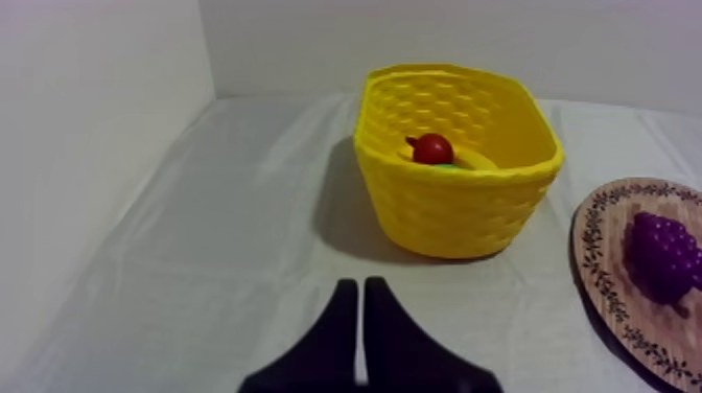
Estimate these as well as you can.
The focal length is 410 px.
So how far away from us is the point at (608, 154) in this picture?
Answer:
Approximately 50.3 centimeters
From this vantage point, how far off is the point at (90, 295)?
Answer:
Approximately 37.0 centimeters
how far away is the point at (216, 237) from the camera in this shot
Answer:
Approximately 42.9 centimeters
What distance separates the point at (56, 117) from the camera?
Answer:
Approximately 34.7 centimeters
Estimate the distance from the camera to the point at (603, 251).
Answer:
Approximately 35.9 centimeters
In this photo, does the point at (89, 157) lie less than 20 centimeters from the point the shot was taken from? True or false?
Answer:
False
